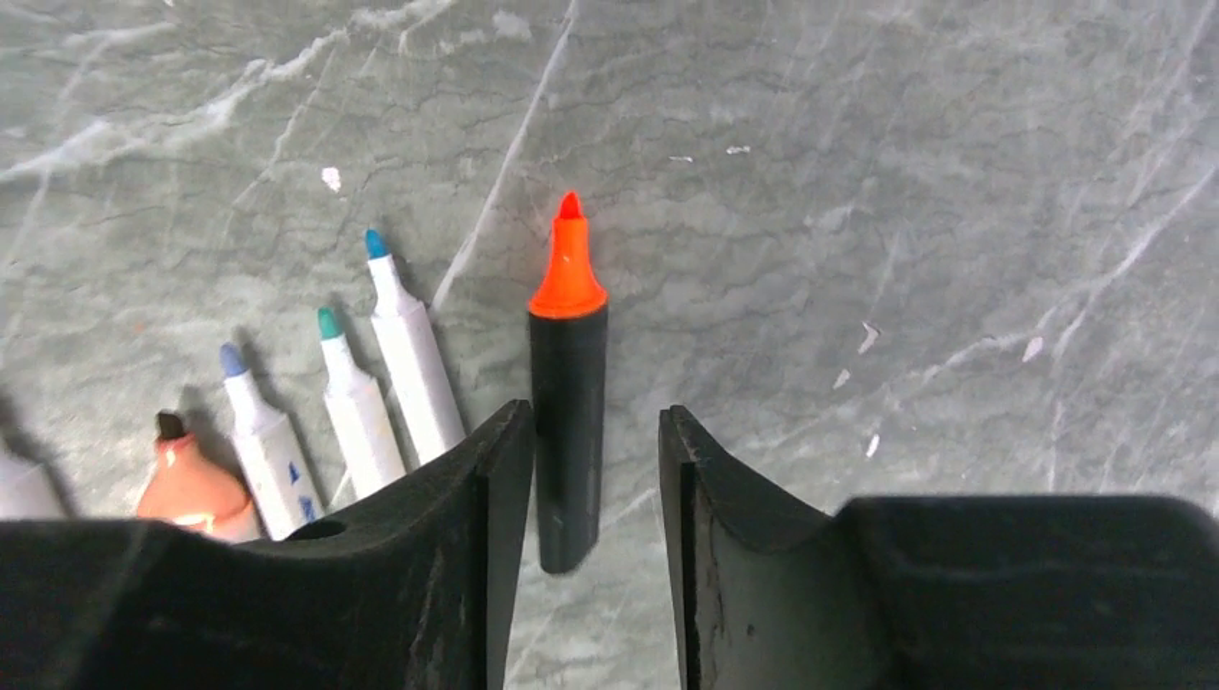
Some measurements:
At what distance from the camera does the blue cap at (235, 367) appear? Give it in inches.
5.5 in

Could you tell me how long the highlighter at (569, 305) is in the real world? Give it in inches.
4.2 in

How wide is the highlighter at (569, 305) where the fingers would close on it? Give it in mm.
19 mm

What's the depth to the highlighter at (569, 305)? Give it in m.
0.152 m

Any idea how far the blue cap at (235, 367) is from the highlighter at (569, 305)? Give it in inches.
3.0 in

